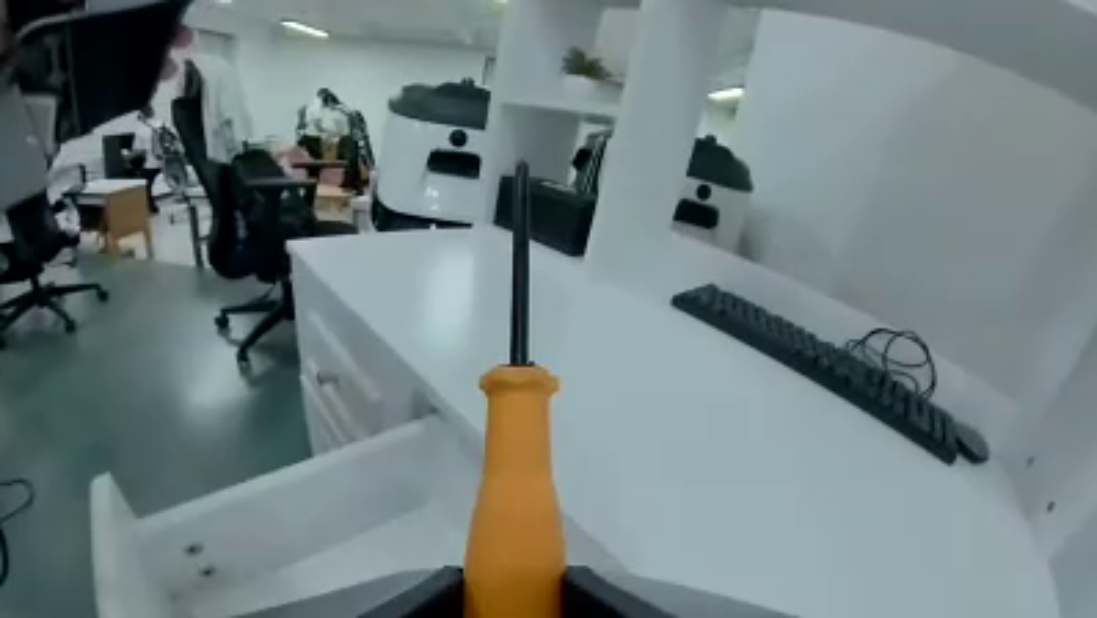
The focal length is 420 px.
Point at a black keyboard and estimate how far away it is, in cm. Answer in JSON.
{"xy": [864, 384], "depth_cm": 45.7}
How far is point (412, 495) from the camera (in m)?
0.339
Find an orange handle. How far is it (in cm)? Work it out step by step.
Position in the image: (514, 566)
Edge pixels: (466, 556), (562, 562)
Size in the image = sqrt((562 - 466)^2 + (562 - 556)^2) = 96 px
Physical size ≈ 2.4 cm
Depth = focal length * physical size / size in the image = 420 * 2.4 / 96 = 10.5 cm
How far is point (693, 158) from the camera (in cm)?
126.6
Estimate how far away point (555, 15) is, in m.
0.650
